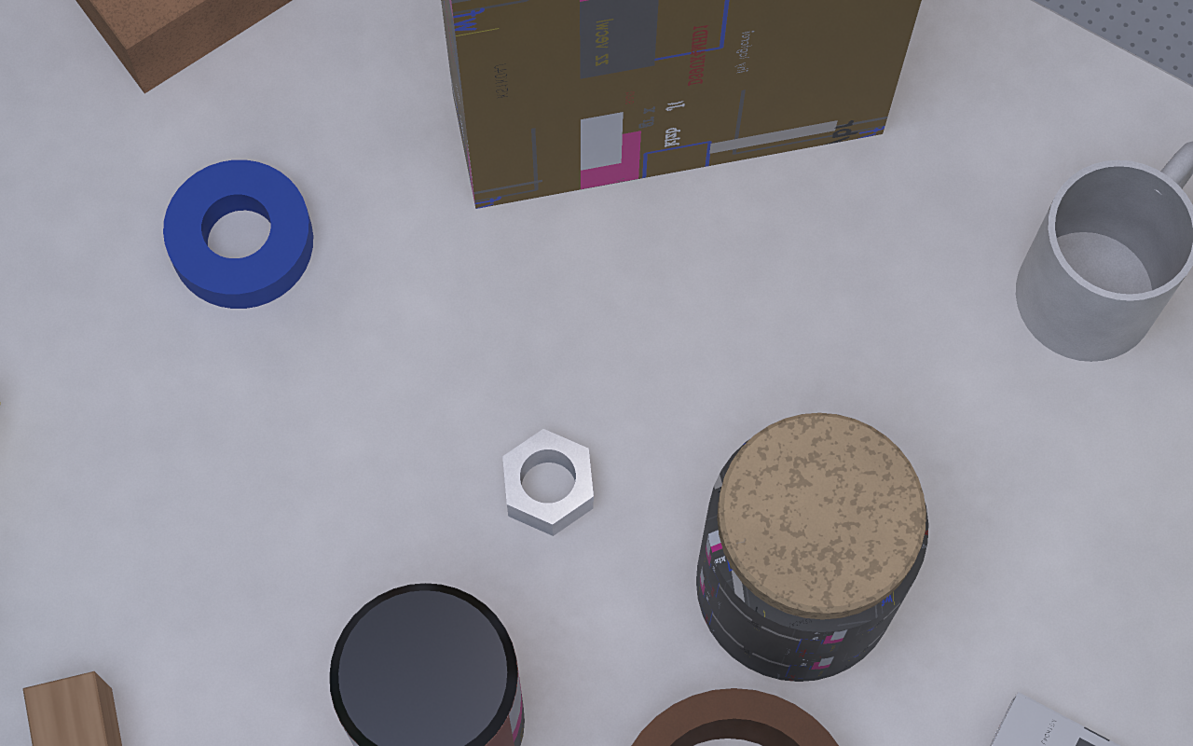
the jar at x=810, y=545 z distance from camera:
89.2 cm
camera depth of the nut at x=542, y=453:
102.0 cm
camera-to-mug at x=1112, y=250 distance:
106.4 cm
distance the surface at x=1172, y=104 to the mug at x=1112, y=250:
8.5 cm
sensor-to-surface at x=375, y=332 distance:
105.4 cm
the surface at x=882, y=418 observed depth:
104.1 cm
the surface at x=828, y=536 vs the surface at x=270, y=481 nearer:
the surface at x=828, y=536
